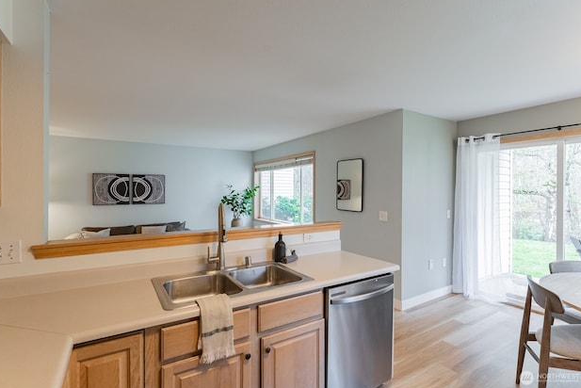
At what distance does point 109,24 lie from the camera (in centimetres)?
160

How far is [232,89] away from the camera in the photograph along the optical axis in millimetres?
2658

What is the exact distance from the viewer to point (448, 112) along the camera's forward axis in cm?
341

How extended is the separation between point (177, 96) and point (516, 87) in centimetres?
325

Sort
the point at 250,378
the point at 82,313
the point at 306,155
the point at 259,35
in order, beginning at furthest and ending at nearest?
the point at 306,155 → the point at 259,35 → the point at 250,378 → the point at 82,313

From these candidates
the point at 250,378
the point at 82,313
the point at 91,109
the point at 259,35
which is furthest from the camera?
the point at 91,109

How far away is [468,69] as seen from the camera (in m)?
2.19

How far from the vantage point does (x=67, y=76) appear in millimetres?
2309

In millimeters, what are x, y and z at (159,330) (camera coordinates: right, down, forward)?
(-571, 593, 1207)

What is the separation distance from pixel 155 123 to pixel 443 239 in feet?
14.0

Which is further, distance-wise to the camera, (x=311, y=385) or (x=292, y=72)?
(x=292, y=72)

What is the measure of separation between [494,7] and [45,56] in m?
2.38

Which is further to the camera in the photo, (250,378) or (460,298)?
(460,298)

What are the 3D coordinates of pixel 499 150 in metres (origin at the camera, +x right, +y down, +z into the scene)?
(2.56, -0.54, 3.43)

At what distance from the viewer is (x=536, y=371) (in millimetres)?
2169

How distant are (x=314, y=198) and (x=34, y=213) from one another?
145 inches

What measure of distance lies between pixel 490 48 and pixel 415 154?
1.58m

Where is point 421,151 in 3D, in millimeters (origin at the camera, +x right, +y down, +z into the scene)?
(1612, -527, 3435)

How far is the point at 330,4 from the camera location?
56.3 inches

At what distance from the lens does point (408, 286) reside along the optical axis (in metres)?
3.33

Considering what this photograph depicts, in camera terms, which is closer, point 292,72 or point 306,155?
point 292,72

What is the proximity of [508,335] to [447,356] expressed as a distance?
2.74ft

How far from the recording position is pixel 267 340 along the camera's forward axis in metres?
1.48
